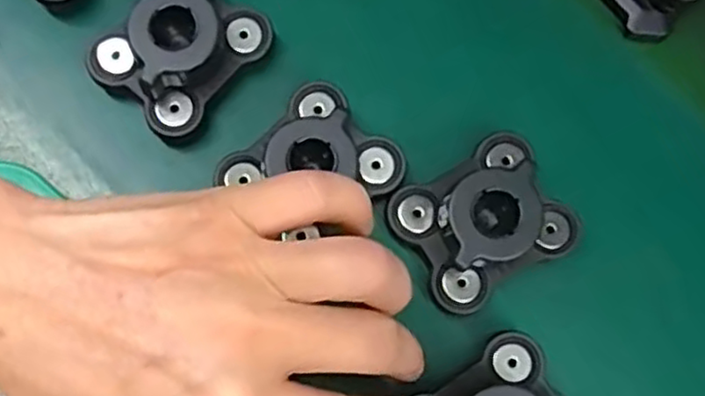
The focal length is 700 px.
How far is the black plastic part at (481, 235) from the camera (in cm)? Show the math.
Edges: (430, 296), (567, 208)
Physical size ≈ 5.8 cm
Size in the image = sqrt((567 - 430)^2 + (296 - 208)^2) = 163 px
Depth = focal length * physical size / size in the image = 700 * 5.8 / 163 = 24.9 cm
